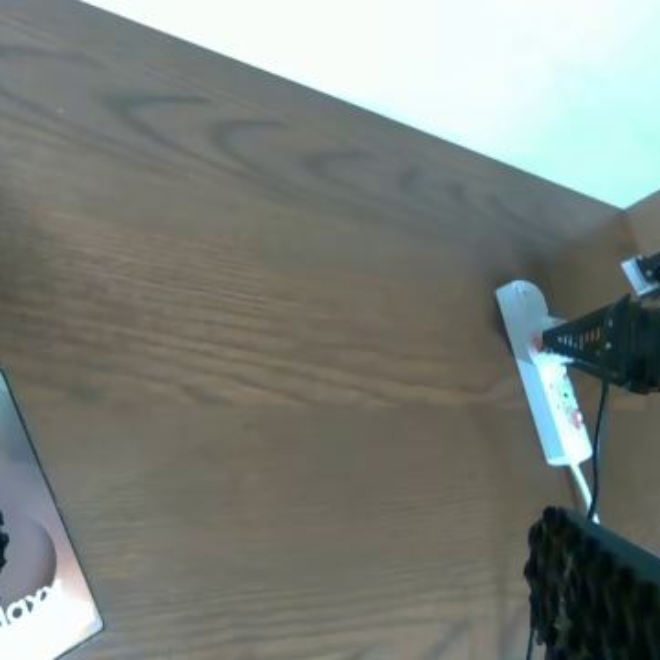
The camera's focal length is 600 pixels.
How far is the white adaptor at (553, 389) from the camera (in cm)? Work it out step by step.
True span ≈ 20.7 cm
Opposite edges: (521, 281), (576, 466)
Apparent span = sqrt((576 - 521)^2 + (466 - 281)^2) = 193 px
Depth = focal length * true span / apparent span = 600 * 20.7 / 193 = 64.4 cm
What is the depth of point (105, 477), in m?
0.37
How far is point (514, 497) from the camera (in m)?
0.57
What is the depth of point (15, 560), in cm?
31.6
